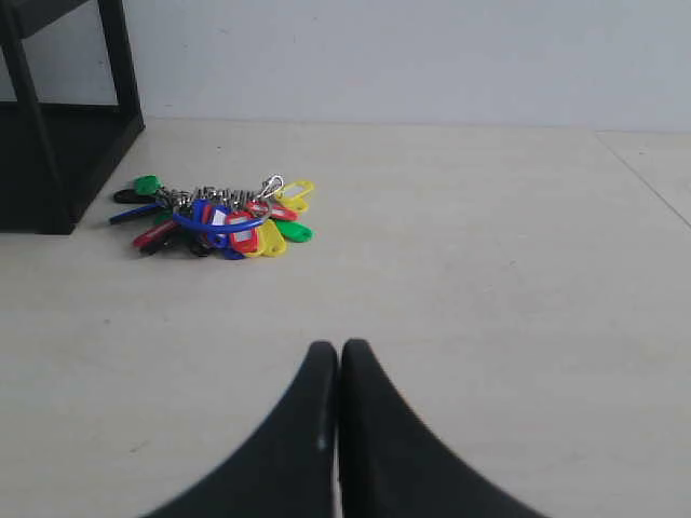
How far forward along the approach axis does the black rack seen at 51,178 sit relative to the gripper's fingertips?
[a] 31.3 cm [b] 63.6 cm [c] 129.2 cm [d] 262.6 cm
a
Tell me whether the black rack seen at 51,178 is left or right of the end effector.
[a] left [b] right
a
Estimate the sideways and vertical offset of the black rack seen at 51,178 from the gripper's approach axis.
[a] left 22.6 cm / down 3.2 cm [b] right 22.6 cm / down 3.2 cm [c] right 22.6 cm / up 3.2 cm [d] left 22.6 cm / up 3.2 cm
a
